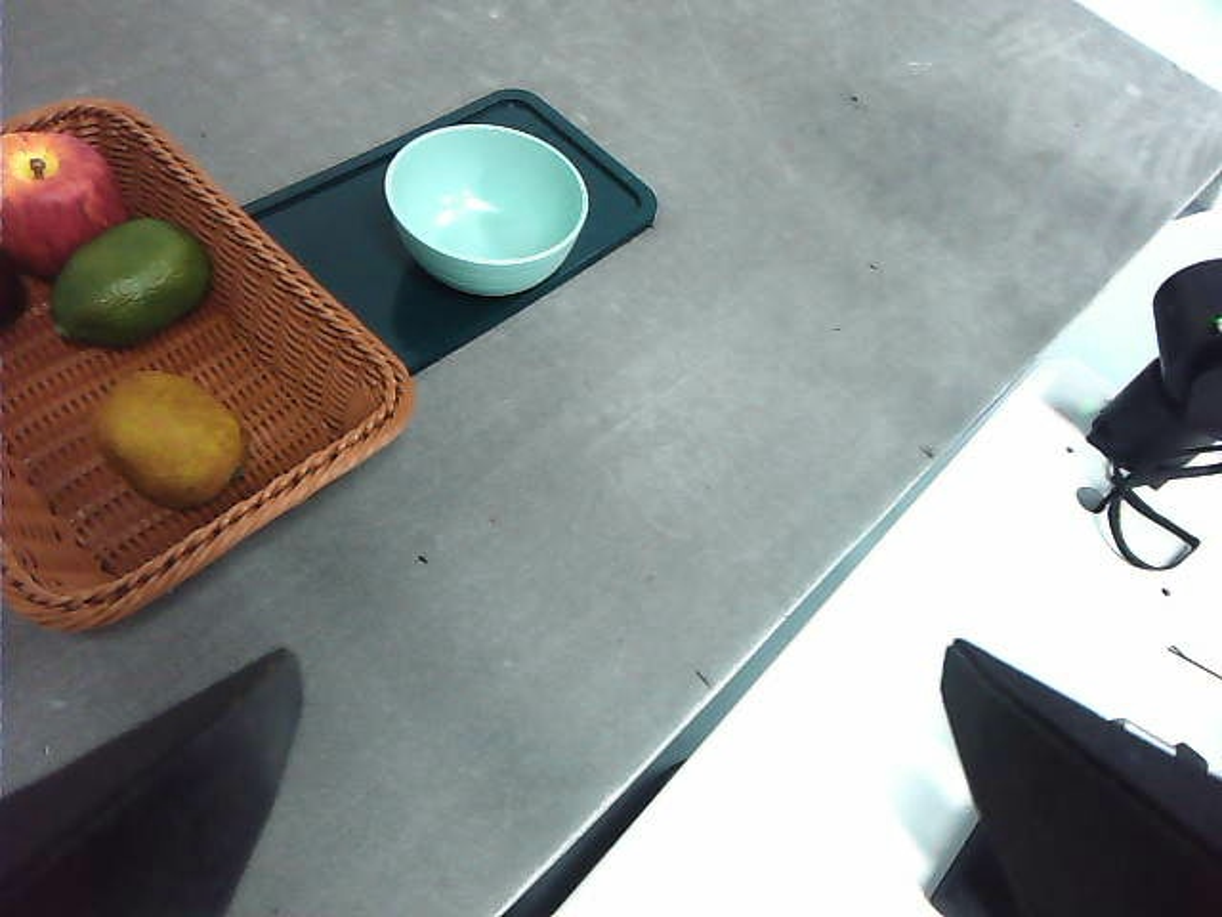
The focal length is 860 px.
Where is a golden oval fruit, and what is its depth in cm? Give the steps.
Pixel: (167, 436)
Edges: (132, 485), (205, 392)
Span in pixels = √((205 - 132)² + (485 - 392)²) = 118 px
Actual span ≈ 5.5 cm
Distance from the camera = focal length · actual span / span in pixels = 860 · 5.5 / 118 = 40.1 cm
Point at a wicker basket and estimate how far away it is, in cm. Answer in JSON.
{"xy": [306, 411], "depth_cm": 47.5}
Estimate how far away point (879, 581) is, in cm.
49.2
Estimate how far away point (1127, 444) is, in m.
0.541
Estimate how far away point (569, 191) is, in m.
0.550
